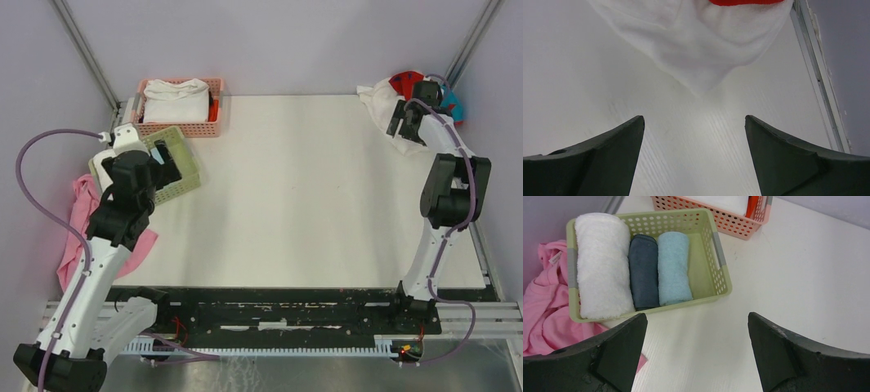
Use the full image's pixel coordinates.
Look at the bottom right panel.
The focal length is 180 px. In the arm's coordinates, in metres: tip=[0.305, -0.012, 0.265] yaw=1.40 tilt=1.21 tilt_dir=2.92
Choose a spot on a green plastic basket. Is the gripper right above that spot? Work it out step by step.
Green plastic basket: at (725, 284)
Going straight down, the gripper lands at: (683, 339)
Gap right in the picture ~ 0.080 m
Gap up in the picture ~ 0.103 m
Picture right, in the arm's axes = (cos(yaw), sin(yaw)) = (cos(1.40), sin(1.40)) = (0.170, 0.985)
Picture up, in the arm's axes = (-sin(yaw), cos(yaw)) = (-0.985, 0.170)
Move = gap right * picture right + gap up * picture up = 0.080 * (0.170, 0.985) + 0.103 * (-0.985, 0.170) = (-0.088, 0.096) m
Goal = tip + move = (0.305, -0.012) + (-0.088, 0.096) = (0.217, 0.084) m
Distance to move = sqrt((-0.088)**2 + 0.096**2) = 0.130 m
Lined up (within 0.02 m)? 0.130 >= 0.02, so no
